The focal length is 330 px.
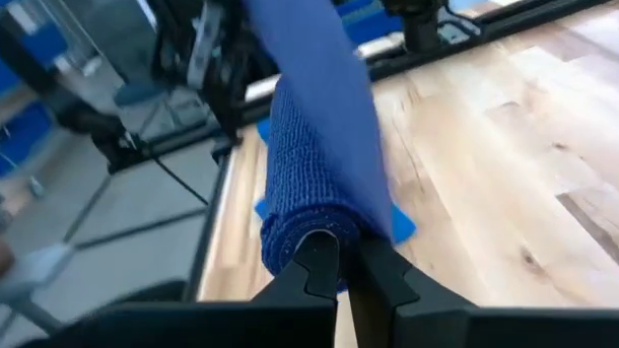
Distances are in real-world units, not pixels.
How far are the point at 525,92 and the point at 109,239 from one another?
227.7cm

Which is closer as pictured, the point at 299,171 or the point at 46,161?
the point at 299,171

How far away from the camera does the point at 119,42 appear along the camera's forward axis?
263.4 cm

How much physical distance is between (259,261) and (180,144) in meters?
0.364

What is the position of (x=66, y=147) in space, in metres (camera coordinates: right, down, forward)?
(-2.722, -0.295, 3.655)

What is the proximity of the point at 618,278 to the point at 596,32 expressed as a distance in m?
0.384

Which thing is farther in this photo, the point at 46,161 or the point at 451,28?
the point at 46,161

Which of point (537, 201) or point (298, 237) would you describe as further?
point (537, 201)

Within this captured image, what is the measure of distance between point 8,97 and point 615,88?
457.6 cm

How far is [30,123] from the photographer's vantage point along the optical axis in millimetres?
3227

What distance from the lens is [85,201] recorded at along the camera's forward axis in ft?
8.308

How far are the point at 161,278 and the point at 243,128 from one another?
131.8 cm

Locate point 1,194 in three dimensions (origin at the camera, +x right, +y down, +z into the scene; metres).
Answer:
(-2.553, 0.169, 2.705)

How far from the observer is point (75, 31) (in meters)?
3.501

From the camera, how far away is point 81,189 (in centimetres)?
273.6

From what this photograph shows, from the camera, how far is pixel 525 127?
362 millimetres

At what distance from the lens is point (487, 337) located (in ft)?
0.116

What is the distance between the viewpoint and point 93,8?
2514 mm

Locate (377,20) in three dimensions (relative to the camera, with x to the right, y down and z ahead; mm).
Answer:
(367, -821, 1755)

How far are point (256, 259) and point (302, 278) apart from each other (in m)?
0.308

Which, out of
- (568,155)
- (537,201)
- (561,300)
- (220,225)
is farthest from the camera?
(220,225)

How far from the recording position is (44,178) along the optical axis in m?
3.203

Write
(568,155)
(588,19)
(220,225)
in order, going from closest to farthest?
(568,155) < (220,225) < (588,19)
